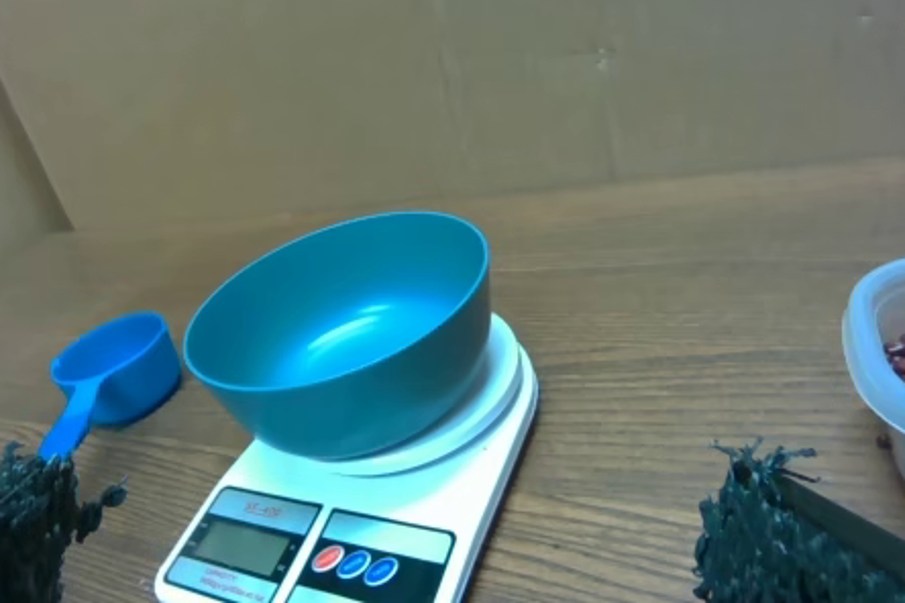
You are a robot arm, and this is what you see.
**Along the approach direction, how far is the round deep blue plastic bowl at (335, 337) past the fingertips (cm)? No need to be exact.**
About 29 cm along the axis.

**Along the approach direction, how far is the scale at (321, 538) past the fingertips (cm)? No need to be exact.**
About 15 cm along the axis.

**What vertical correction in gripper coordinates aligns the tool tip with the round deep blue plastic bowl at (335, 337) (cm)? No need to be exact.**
The gripper should go 15 cm down.

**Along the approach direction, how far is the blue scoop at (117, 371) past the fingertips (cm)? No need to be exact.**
About 31 cm along the axis.

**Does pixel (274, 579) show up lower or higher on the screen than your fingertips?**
Pixel (274, 579) is lower in the 2D image.

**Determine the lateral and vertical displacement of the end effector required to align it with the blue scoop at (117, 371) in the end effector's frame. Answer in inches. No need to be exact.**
The gripper should go 8 in to the left and 8 in down.

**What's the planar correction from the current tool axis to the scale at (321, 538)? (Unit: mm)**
In the gripper's own frame, pointing the fingers straight at the scale at (321, 538) calls for a shift of 38 mm to the left and 183 mm down.

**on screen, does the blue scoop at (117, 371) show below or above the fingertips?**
The blue scoop at (117, 371) appears above the fingertips in the photo.

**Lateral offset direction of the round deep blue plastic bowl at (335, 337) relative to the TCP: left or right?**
Left, I think.

